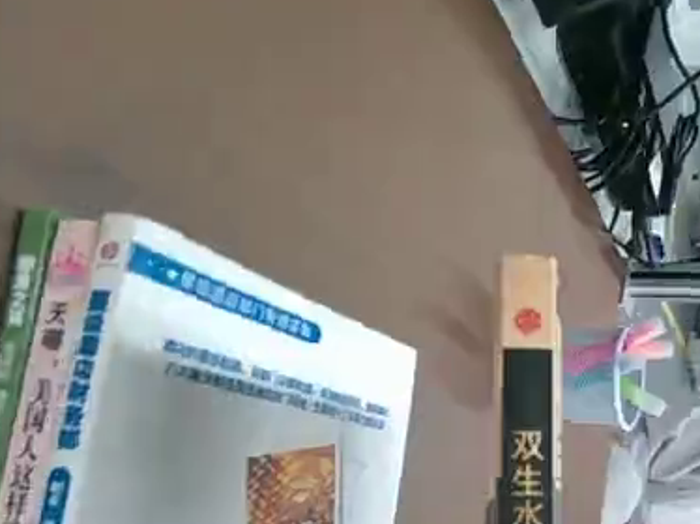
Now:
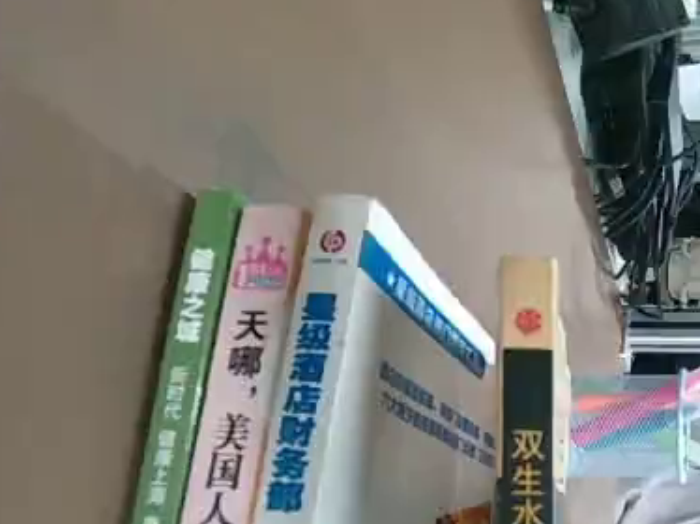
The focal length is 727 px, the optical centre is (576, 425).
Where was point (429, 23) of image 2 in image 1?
[309, 27]
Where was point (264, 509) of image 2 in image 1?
[56, 448]
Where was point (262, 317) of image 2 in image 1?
[64, 307]
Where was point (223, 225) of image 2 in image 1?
[42, 236]
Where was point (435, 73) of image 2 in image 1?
[319, 71]
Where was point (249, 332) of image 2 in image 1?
[56, 318]
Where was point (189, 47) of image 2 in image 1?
[13, 97]
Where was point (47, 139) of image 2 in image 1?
out of view
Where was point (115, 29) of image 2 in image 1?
out of view
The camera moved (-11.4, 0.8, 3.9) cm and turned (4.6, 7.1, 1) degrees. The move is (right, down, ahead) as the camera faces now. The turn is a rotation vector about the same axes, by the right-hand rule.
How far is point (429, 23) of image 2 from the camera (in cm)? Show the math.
In image 1: (309, 27)
Lens distortion: small
With the camera's turn undone = (309, 27) rotated by (-4.6, -7.1, -1) degrees = (208, 86)
Shift in x = 208 - 429 = -221 px
Pixels from centre = 208 - 576 = -368 px
Depth = (focal length * move right - pixels from centre * move ahead) / shift = (727 * (-11.4) - (-368) * 3.9) / (-221) = (-8287.8 - (-1435.2)) / (-221) = -6852.6 / (-221) = 31.0 cm
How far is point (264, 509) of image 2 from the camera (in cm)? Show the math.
In image 1: (56, 448)
Lens distortion: small
With the camera's turn undone = (56, 448) rotated by (-4.6, -7.1, -1) degrees = (-97, 523)
Shift in x = -97 - 264 = -361 px
Pixels from centre = -97 - 576 = -673 px
Depth = (focal length * move right - pixels from centre * move ahead) / shift = (727 * (-11.4) - (-673) * 3.9) / (-361) = (-8287.8 - (-2624.7)) / (-361) = -5663.1 / (-361) = 15.7 cm
